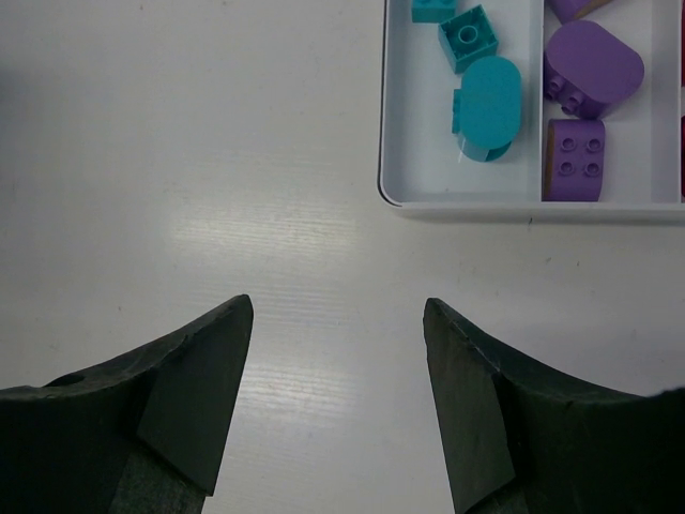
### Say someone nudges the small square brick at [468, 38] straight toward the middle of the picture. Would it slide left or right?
left

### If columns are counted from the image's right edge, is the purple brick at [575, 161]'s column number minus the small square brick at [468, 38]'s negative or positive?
negative

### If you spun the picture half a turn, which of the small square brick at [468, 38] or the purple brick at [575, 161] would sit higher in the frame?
the purple brick

